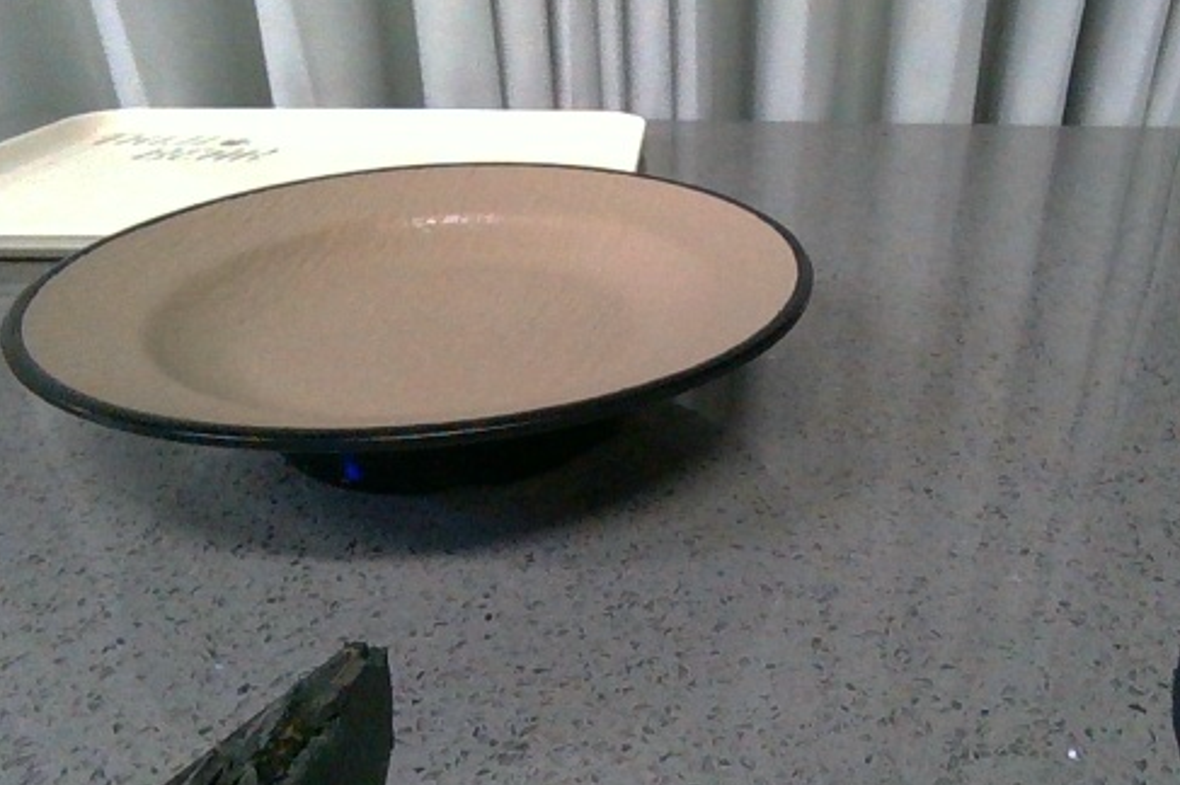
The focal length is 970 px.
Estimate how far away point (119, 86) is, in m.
0.706
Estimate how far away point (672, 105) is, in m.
0.706
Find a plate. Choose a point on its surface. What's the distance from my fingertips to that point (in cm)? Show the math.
Where the fingertips would meet: pixel (755, 674), depth ~ 10.0 cm
Plate: pixel (413, 294), depth ~ 34.2 cm
Ahead = object depth - fingertip depth = 34.2 - 10.0 = 24.2 cm
Right of the fingertips ~ -10.2 cm
Down from the fingertips ~ -8.1 cm
Total distance = sqrt(ahead**2 + right**2 + down**2) = sqrt(24.2**2 + (-10.2)**2 + (-8.1)**2) = 27.5 cm
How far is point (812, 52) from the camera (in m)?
0.688
